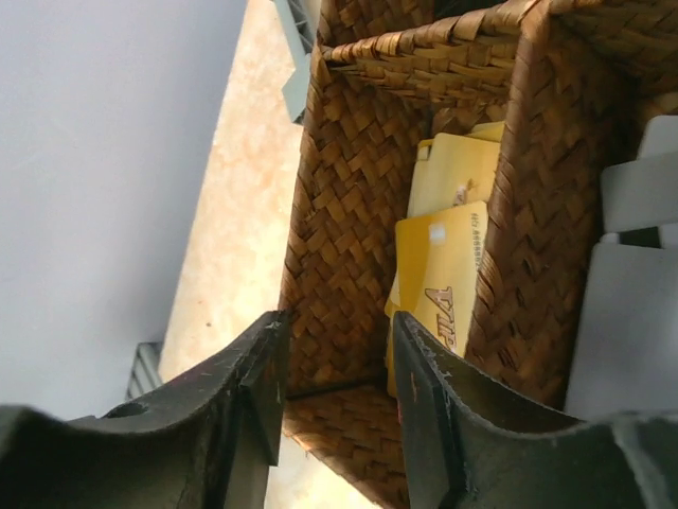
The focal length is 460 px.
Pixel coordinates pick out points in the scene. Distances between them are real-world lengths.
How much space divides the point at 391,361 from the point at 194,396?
162mm

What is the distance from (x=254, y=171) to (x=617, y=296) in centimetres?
28.9

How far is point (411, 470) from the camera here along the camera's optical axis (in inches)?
3.93

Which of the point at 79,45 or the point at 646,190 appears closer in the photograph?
the point at 646,190

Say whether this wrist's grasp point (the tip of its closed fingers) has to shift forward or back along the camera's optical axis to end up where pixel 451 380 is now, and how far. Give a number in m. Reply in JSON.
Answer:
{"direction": "back", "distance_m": 0.061}

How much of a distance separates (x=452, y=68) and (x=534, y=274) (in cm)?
8.3

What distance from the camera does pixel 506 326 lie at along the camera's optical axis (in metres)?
0.132

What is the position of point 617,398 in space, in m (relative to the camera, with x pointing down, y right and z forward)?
(0.048, 0.093, 0.150)

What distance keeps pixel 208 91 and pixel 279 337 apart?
41.9cm

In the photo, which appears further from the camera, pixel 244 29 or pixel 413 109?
pixel 244 29

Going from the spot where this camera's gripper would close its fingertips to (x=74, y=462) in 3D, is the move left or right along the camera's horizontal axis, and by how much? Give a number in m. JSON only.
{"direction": "left", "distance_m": 0.022}

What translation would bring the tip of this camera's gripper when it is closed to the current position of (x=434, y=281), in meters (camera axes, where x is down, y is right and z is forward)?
(-0.009, 0.044, 0.060)

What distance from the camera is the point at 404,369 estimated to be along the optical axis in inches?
4.40

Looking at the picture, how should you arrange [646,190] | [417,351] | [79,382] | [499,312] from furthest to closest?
[79,382] → [646,190] → [499,312] → [417,351]

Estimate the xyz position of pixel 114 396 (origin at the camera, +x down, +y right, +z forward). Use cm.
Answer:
(17.7, -28.0, 57.5)

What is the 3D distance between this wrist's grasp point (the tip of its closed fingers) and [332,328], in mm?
68

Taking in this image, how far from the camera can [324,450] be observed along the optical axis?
0.170m

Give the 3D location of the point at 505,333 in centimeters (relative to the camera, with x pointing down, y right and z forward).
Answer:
(2.3, 4.9, 13.3)

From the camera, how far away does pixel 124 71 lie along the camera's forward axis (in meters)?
0.424

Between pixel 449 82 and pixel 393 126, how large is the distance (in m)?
0.040

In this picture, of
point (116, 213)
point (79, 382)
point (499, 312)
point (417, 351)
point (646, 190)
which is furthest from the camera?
point (79, 382)

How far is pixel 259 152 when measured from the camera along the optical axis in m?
0.371

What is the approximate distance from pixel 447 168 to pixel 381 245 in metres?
0.049

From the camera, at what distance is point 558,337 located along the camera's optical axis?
158mm

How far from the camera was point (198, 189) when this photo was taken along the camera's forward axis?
0.513 m

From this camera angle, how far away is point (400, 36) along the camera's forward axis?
150 millimetres
